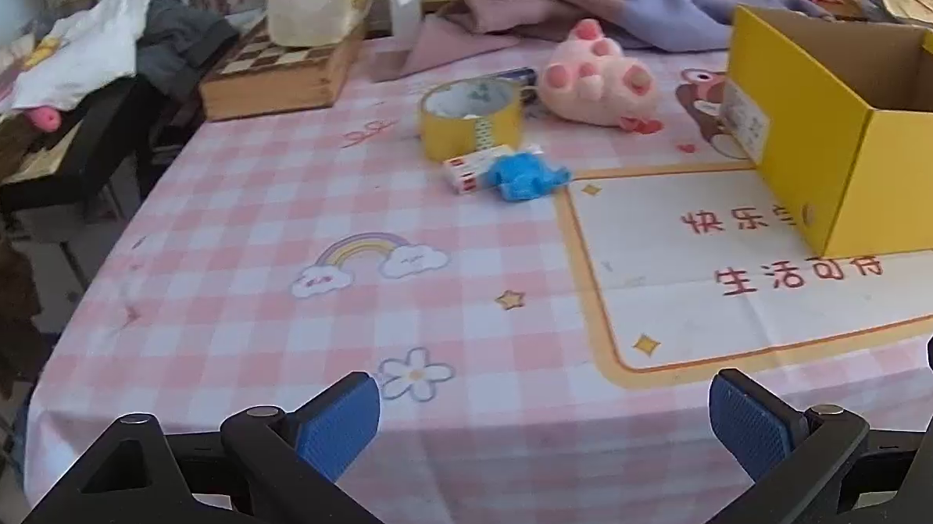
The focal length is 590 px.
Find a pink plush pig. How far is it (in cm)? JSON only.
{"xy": [600, 80], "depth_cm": 48.4}
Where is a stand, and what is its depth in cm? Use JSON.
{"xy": [76, 161], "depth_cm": 47.3}
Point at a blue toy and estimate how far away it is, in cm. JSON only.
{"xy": [528, 176], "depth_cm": 42.1}
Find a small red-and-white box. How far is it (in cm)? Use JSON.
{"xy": [477, 166], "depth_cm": 43.8}
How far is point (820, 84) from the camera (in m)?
0.358
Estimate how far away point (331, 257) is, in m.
0.376
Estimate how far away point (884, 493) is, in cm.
8.2
